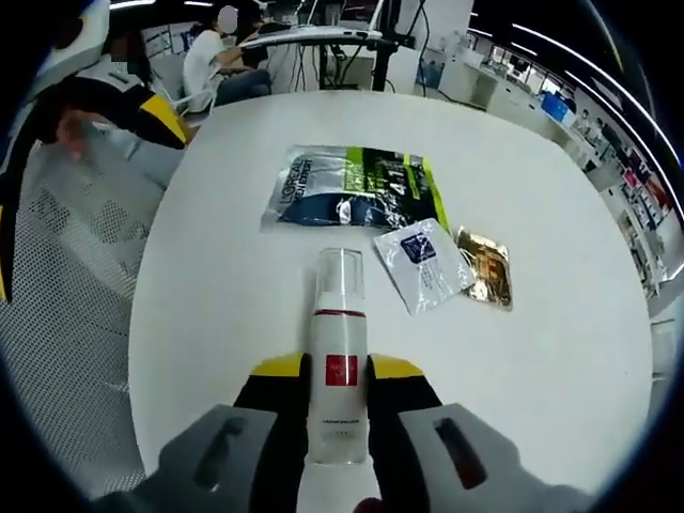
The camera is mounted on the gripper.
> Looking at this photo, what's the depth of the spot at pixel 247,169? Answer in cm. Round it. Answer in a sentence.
The distance from the camera to the spot at pixel 247,169 is 21 cm.
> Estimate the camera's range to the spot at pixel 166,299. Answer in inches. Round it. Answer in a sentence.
Along the camera's viewing axis, the spot at pixel 166,299 is 5 in out.
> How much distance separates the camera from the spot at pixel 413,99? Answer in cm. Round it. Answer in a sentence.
The spot at pixel 413,99 appears at a camera distance of 36 cm.
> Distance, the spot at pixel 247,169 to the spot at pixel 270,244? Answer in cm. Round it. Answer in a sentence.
As the crow flies, the spot at pixel 247,169 to the spot at pixel 270,244 is 10 cm.
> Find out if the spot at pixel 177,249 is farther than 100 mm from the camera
Yes
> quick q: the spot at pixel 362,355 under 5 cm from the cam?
No
